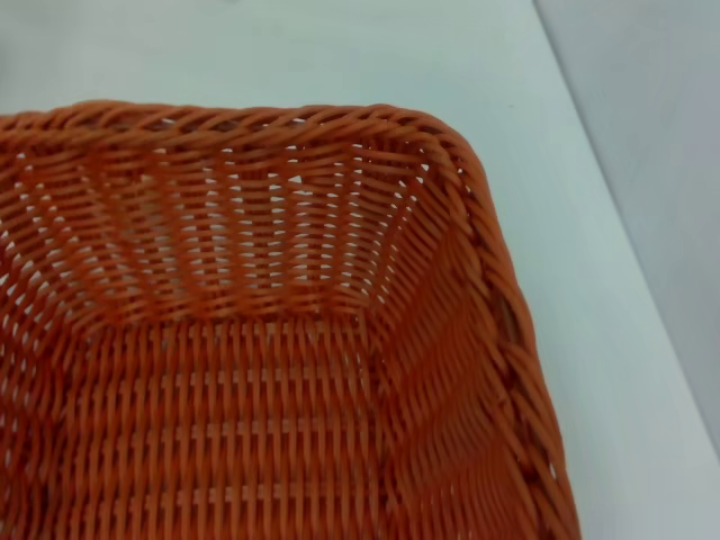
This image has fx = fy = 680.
**Question:** Taking depth into account, what's the distance between point 48,480 and the orange basket at pixel 282,339? A rough figure will do. Spell it out.
**Answer:** eleven centimetres

**Question:** Could you work out the distance between point 250,354 and point 314,405? A rough figure will do. Spell it out.
**Answer:** four centimetres

**Question:** How far away does point 314,405 sit from the point where this was shot? A rough figure will do. Spell it out.
**Answer:** thirty-one centimetres

**Question:** Pick the farther one: the orange basket at pixel 282,339 or point 185,471.
**Answer:** the orange basket at pixel 282,339

**Question:** In this picture, how far from the camera is point 147,416? A rough figure will do. Spell it out.
**Answer:** thirty centimetres

**Question:** Along the viewing direction, how far away is point 189,262? A rough figure will do. Spell it out.
**Answer:** thirty centimetres

